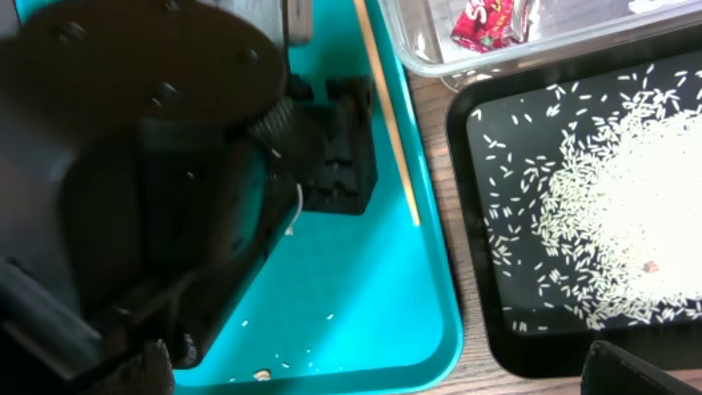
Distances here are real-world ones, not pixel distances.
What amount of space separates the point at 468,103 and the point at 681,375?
8.73 inches

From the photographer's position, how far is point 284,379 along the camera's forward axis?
0.362 m

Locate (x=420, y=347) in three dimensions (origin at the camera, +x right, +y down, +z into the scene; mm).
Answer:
(52, 113, 318)

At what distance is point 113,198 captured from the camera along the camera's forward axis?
0.096 meters

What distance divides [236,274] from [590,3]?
24.7cm

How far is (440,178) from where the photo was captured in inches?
11.67

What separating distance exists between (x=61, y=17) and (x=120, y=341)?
0.080m

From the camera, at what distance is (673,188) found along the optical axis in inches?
9.83

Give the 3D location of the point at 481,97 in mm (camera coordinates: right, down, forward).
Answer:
(86, -66, 280)

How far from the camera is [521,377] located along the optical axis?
29.1cm

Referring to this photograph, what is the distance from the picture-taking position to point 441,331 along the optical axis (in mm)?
311

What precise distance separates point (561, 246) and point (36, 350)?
27.3 centimetres

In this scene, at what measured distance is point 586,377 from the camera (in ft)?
0.296

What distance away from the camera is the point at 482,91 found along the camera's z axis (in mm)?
280

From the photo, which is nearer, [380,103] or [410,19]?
[410,19]

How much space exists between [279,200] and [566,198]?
19.0 centimetres

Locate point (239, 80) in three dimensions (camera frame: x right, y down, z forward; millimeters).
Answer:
(-28, -30, 113)

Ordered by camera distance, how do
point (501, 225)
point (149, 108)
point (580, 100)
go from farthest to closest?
point (501, 225) > point (580, 100) > point (149, 108)

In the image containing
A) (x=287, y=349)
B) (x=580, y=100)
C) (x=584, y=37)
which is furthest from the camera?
(x=287, y=349)

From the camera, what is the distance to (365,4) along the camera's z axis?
0.296 metres

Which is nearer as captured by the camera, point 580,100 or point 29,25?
point 29,25

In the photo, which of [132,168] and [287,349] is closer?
[132,168]

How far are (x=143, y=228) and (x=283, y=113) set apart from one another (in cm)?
4.6
